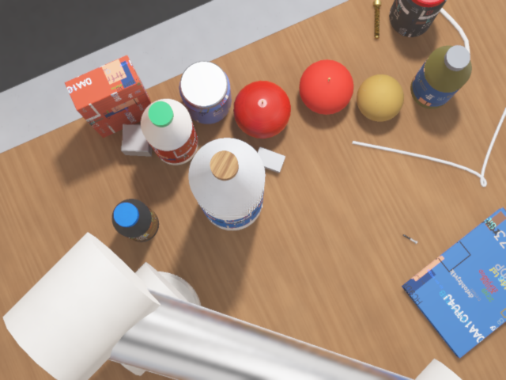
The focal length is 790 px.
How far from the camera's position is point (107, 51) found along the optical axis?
1.93 meters

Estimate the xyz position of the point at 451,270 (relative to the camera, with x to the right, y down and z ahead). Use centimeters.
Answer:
(27.8, 11.3, 110.8)

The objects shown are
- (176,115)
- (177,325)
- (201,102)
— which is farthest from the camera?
(201,102)

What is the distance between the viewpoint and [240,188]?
869 millimetres

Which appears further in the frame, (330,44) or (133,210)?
(330,44)

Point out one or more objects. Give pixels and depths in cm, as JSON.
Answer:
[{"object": "bottle", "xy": [228, 183], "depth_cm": 85.2}]

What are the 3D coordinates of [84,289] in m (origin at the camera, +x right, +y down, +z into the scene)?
(-0.139, 0.082, 0.648)

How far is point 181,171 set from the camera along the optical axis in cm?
114.2

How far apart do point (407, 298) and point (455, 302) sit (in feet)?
0.22

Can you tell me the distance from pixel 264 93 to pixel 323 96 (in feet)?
0.27

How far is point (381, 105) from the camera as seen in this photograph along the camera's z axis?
109.1 centimetres

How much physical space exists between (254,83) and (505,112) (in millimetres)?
371

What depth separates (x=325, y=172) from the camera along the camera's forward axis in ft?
3.74

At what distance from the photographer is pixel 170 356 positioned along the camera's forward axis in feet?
2.27

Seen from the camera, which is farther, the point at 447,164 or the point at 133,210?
the point at 447,164

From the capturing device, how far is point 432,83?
3.449 ft

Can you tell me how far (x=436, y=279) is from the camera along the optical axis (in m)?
1.11

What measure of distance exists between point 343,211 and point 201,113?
248mm
